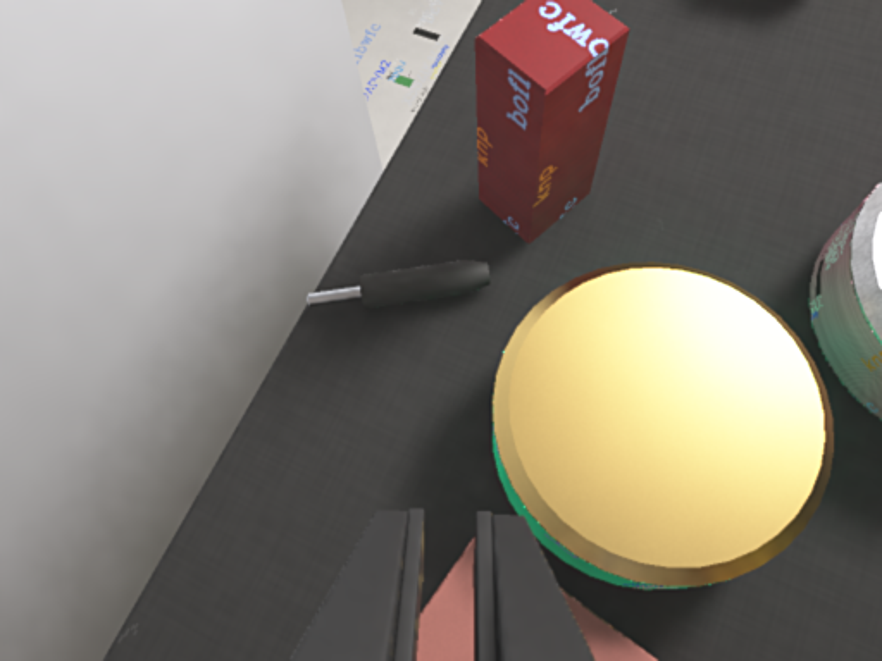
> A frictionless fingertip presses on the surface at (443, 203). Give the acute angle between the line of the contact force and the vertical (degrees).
0 degrees
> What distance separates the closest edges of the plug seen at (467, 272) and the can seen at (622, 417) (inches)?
0.9 in
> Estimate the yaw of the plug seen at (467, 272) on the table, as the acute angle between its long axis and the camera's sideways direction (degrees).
7 degrees
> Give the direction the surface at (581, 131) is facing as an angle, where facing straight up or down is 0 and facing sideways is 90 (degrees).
90 degrees
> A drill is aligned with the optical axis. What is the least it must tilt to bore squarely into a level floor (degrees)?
22 degrees
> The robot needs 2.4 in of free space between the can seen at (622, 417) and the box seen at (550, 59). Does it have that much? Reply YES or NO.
NO
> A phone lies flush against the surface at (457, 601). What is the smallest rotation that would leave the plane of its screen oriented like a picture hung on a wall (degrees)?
90 degrees
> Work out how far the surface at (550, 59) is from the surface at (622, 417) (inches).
3.5 in
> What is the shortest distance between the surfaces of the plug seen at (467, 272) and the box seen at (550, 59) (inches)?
0.7 in
